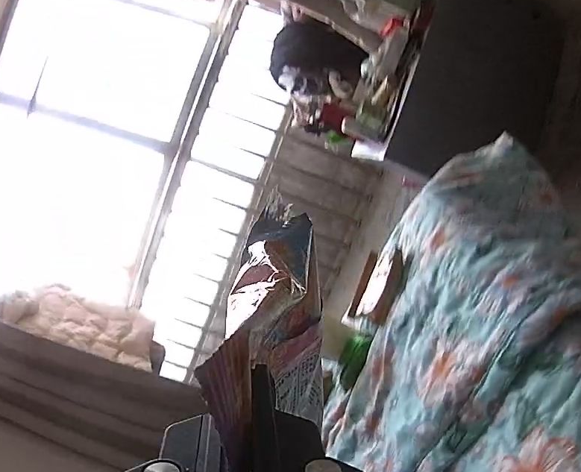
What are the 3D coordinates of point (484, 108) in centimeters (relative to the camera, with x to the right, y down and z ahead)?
(50.7, -33.4, 108.7)

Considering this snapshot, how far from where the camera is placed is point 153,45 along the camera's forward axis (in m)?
2.407

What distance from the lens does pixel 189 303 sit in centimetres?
263.6

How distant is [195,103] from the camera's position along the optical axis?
93.12 inches

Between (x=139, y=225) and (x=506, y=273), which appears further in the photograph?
(x=139, y=225)

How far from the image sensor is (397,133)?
1086mm

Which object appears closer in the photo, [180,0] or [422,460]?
[422,460]

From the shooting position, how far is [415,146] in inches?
43.05

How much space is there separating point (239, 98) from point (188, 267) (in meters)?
0.998

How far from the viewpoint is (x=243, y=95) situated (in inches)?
93.27

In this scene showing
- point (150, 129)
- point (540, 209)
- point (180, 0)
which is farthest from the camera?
point (150, 129)

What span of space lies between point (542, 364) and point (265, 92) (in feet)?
7.524

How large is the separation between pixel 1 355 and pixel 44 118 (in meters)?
1.585

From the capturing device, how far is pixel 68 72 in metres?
2.398

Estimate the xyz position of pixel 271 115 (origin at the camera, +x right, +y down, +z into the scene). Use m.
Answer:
(-0.094, -0.646, 2.397)

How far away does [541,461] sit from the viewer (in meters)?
0.209

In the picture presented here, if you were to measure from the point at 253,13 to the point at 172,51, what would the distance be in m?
0.524

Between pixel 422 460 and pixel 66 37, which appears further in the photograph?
pixel 66 37

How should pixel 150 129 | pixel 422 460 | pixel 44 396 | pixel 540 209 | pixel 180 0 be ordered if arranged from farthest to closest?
1. pixel 150 129
2. pixel 180 0
3. pixel 44 396
4. pixel 540 209
5. pixel 422 460

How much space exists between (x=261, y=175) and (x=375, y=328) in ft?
6.724

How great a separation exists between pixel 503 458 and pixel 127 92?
2651mm

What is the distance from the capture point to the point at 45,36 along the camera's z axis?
231.2cm

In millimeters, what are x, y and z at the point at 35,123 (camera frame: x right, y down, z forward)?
(-1534, -724, 2444)
